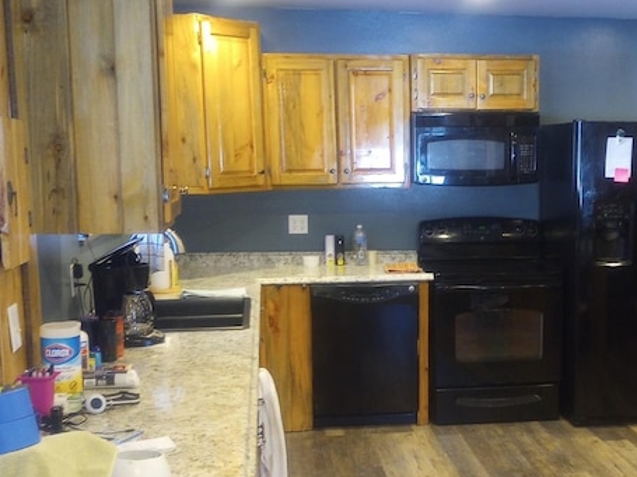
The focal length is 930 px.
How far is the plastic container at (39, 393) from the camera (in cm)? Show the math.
Endpoints: (40, 368), (40, 420)
True span ≈ 12.6 cm
Span in the image = 420 - 368 = 52 px
Distance = focal length · true span / span in the image = 930 · 12.6 / 52 = 225.3 cm
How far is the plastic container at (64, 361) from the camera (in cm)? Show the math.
Endpoints: (60, 322), (64, 412)
True span ≈ 23.5 cm
Span in the image = √((64 - 60)² + (412 - 322)²) = 90 px
Distance = focal length · true span / span in the image = 930 · 23.5 / 90 = 242.8 cm
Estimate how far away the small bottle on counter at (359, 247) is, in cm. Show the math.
Endpoints: (359, 223), (361, 264)
True span ≈ 23.9 cm
Span in the image = √((361 - 359)² + (264 - 223)²) = 41 px
Distance = focal length · true span / span in the image = 930 · 23.9 / 41 = 542.1 cm
